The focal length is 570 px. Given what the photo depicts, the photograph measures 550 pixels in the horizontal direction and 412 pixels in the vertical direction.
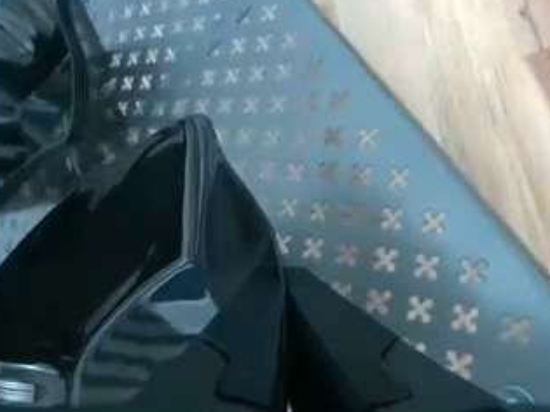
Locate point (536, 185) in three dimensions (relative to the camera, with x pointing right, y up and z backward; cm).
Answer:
(11.9, 0.9, -26.8)

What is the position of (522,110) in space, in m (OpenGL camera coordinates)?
(0.118, 0.046, -0.279)

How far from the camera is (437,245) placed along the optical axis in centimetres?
14.8

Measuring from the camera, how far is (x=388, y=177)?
16.0 cm

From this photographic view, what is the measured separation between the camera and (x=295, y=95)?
0.18m

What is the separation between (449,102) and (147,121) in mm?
162

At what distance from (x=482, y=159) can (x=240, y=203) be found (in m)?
0.20

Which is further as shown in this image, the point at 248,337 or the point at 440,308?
the point at 440,308

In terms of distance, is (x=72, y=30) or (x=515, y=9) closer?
(x=72, y=30)

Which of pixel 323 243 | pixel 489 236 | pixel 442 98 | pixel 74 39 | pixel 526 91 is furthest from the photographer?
pixel 442 98

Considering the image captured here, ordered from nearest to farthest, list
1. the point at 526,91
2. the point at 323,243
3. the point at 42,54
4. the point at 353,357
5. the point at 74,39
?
the point at 353,357 < the point at 323,243 < the point at 74,39 < the point at 42,54 < the point at 526,91

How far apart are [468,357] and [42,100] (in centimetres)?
20.6

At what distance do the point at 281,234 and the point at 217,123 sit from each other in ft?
0.17

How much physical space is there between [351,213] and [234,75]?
0.229ft

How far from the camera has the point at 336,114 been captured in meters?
0.17

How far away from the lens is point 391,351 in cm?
7.2

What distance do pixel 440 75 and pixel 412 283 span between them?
0.19m

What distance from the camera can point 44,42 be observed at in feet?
0.78

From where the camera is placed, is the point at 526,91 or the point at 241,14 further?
the point at 526,91

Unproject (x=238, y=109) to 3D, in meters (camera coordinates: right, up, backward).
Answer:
(-0.013, 0.034, -0.195)

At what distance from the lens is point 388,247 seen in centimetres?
15.5

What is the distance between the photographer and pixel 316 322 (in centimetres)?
8.2

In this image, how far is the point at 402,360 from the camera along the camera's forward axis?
0.230 feet
